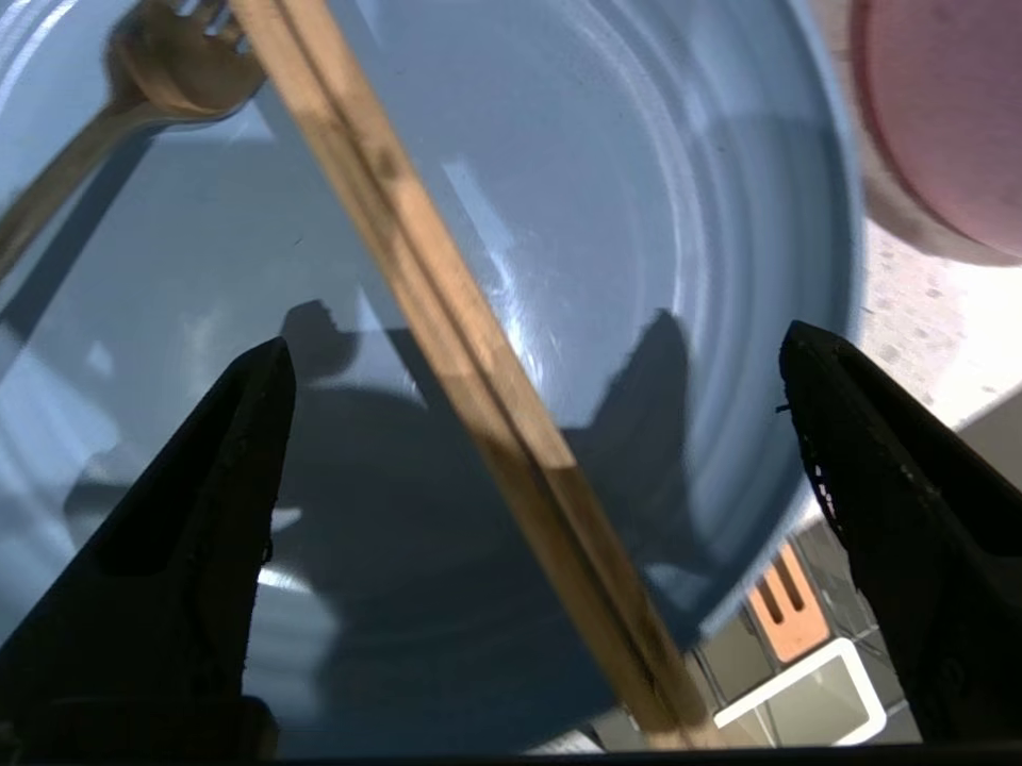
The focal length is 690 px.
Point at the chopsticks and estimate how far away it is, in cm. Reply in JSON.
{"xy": [459, 351], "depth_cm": 14.0}
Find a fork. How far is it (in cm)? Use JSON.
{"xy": [23, 225], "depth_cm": 14.7}
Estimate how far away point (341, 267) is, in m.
0.164
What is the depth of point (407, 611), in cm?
16.5
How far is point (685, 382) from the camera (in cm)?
16.0
